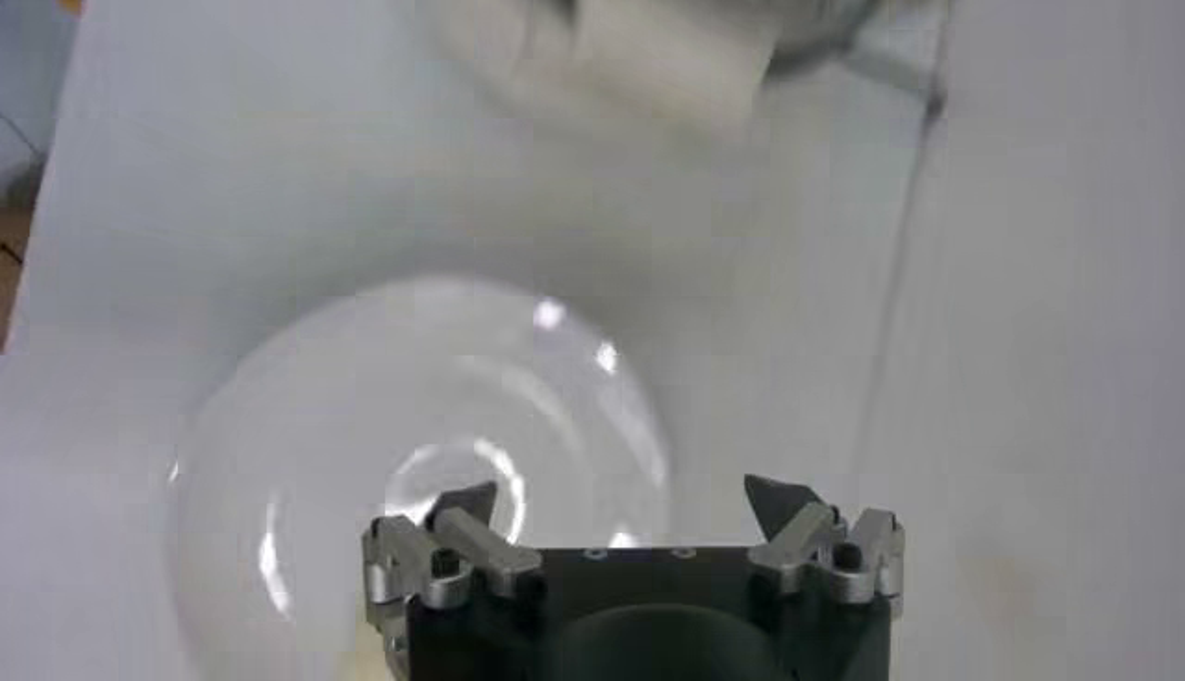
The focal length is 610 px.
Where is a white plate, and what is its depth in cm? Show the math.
Pixel: (441, 383)
Endpoints: (172, 558), (625, 365)
Apparent size = √((625 − 172)² + (558 − 365)²) = 492 px
Actual size ≈ 29.6 cm
Depth = focal length × actual size ÷ apparent size = 610 × 29.6 ÷ 492 = 36.7 cm
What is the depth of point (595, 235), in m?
0.435
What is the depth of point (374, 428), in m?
0.384
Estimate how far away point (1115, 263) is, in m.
0.543
